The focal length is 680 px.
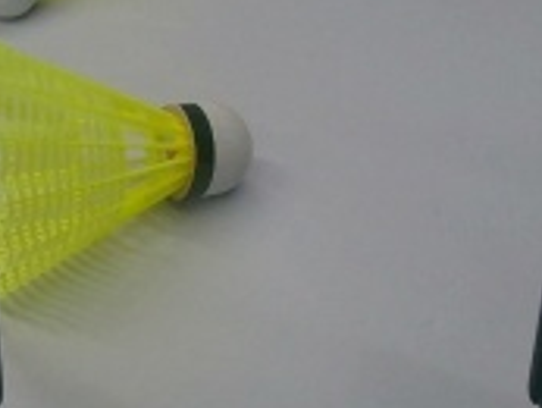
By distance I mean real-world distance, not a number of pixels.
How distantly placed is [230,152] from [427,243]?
2.28 inches

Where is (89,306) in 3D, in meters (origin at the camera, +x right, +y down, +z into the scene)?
(-0.045, 0.025, 0.165)

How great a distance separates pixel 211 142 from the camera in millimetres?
180

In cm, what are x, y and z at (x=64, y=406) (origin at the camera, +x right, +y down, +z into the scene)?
(-4.5, 4.4, 14.2)

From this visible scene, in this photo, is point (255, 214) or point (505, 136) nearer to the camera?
point (255, 214)

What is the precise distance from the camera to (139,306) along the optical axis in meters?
0.165

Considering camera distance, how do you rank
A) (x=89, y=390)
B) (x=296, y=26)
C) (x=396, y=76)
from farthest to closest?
(x=296, y=26)
(x=396, y=76)
(x=89, y=390)

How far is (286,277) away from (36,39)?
6.32 inches

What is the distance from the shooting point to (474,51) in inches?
10.42

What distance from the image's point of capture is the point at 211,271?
0.574ft

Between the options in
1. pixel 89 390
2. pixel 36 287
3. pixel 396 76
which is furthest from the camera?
pixel 396 76

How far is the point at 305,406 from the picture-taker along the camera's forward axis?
14.5 centimetres

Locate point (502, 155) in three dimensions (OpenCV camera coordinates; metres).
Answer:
(0.070, -0.014, 0.216)

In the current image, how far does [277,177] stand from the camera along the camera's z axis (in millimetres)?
205

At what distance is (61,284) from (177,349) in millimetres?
38

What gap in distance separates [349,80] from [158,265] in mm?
109

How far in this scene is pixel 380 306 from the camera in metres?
0.168

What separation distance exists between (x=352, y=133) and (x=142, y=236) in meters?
0.079

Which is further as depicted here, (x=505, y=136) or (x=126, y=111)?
(x=505, y=136)

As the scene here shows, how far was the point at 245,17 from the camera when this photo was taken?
28.6 centimetres

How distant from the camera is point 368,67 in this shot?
25.6 centimetres

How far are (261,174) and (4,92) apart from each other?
0.086m
